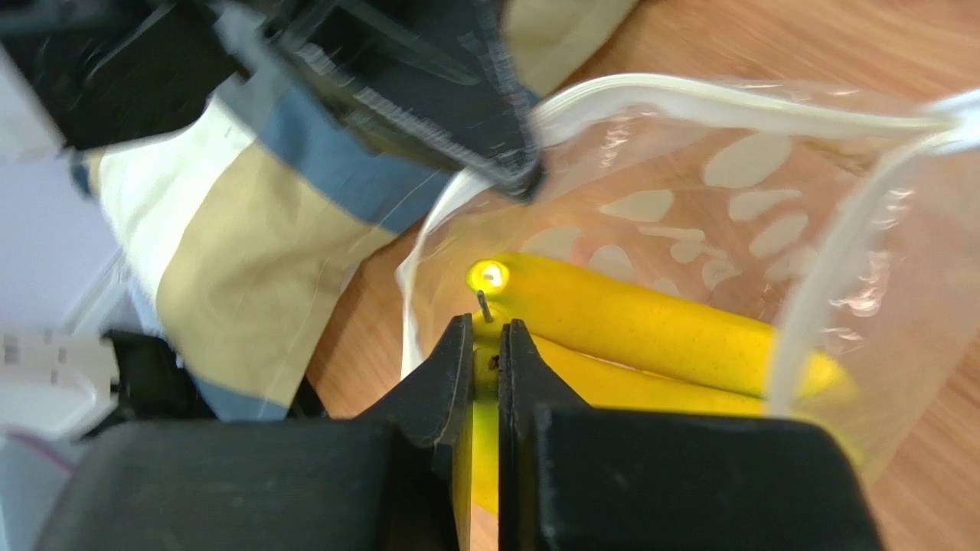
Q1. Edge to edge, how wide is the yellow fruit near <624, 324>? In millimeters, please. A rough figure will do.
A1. approx. 27mm

